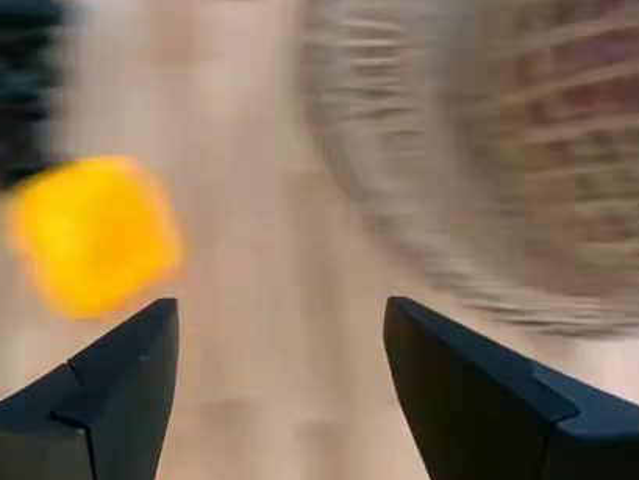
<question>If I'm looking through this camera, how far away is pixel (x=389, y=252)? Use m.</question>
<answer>Depth: 0.344 m.</answer>
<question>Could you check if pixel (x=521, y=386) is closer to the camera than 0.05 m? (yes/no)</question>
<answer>no</answer>
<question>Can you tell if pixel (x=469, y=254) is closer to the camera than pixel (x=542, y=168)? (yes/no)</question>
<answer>no</answer>
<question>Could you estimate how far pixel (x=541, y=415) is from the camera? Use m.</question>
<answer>I'd estimate 0.067 m.</answer>
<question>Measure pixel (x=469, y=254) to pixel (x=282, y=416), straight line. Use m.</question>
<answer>0.164 m or so.</answer>
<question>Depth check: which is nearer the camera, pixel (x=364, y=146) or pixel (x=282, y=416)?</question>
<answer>Pixel (x=282, y=416).</answer>
